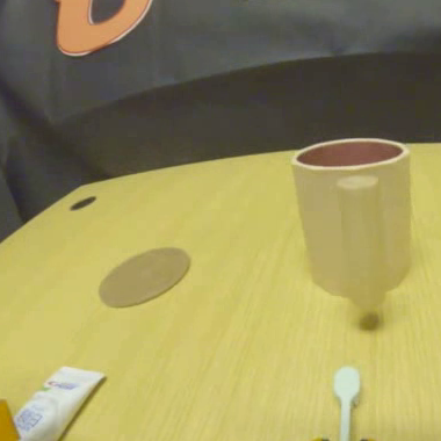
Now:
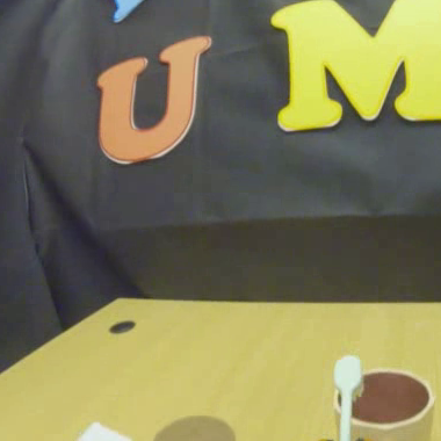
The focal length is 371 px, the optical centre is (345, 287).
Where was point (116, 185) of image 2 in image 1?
[73, 75]
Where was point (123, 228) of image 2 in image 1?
[82, 115]
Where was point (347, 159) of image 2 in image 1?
[308, 14]
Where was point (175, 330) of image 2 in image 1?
[135, 195]
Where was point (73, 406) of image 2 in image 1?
[28, 279]
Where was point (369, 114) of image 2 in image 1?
out of view
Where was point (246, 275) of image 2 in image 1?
[207, 135]
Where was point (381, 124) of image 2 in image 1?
out of view
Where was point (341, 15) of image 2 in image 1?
out of view
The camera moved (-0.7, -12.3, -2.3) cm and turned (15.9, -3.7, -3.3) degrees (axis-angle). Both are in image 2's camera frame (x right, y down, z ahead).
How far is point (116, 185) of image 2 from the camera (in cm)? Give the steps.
Same point in image 1: (73, 75)
Lens distortion: too large to triangulate
Depth by eye ≈ 68.9 cm
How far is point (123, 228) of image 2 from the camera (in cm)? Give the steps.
Same point in image 1: (82, 115)
Lens distortion: too large to triangulate
Depth by eye ≈ 70.4 cm
